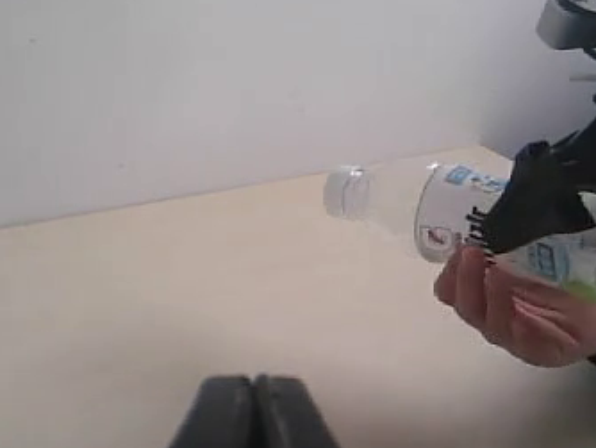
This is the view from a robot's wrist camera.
> Tell me by how much pixel (447, 79) is farther from the camera than pixel (118, 302). Give it in centimetres. Tell me briefly.
The gap is 33.9 cm.
> Tell me by how much pixel (521, 52) is farther from the camera than pixel (316, 441). Give it in centimetres. Tell me briefly.
The gap is 97.3 cm.
> Tell me by how much pixel (459, 159) is farther from the camera than pixel (373, 373). Give it in centimetres. Tell me briefly.
The gap is 43.4 cm.
> What is the distance between pixel (316, 441) and pixel (447, 79), measured point to point (centimetres)? Tell me briefly.
approx 94.7 cm
> Give me the depth of pixel (557, 288). Give it in centimetres. Tell me briefly.
47.8 cm or so.
